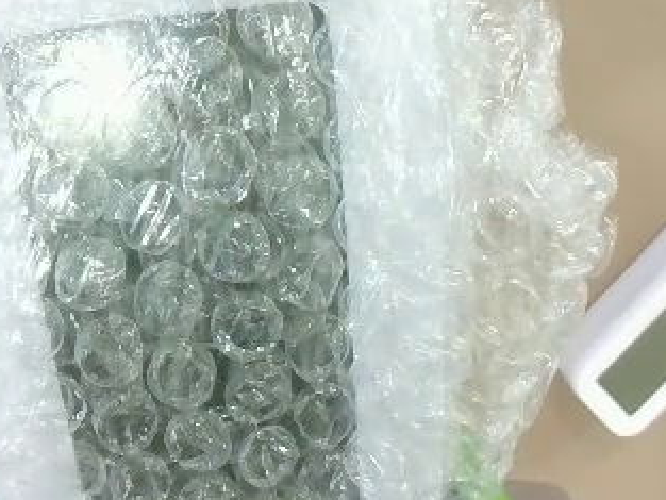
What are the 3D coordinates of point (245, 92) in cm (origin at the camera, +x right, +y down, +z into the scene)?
(-1.0, -1.8, 8.8)

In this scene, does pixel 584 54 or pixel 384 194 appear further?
pixel 584 54

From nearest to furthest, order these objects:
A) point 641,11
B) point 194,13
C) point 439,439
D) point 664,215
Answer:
point 194,13 → point 439,439 → point 641,11 → point 664,215

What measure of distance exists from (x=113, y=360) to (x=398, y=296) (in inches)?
1.47

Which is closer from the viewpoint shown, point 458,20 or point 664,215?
point 458,20

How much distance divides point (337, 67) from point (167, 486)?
0.196ft

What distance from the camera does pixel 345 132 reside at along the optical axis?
0.299 ft

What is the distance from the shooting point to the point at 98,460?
0.10m

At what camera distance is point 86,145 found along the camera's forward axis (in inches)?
3.41

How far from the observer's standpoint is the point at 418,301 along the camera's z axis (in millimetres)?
99

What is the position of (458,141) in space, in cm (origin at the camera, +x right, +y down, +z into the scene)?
(1.6, -1.3, 9.4)

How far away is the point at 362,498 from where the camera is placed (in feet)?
0.35

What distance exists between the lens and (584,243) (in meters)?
0.12

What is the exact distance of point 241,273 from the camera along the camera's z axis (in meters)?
0.09

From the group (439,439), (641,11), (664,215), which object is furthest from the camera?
(664,215)

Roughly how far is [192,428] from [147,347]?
1.3 cm

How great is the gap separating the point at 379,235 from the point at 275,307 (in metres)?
0.02

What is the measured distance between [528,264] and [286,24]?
0.163 ft

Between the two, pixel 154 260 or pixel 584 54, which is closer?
pixel 154 260

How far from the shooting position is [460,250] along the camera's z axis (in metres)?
0.10

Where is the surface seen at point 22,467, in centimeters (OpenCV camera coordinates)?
(-4.2, 3.0, 9.7)

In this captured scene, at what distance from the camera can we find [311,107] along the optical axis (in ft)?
0.29
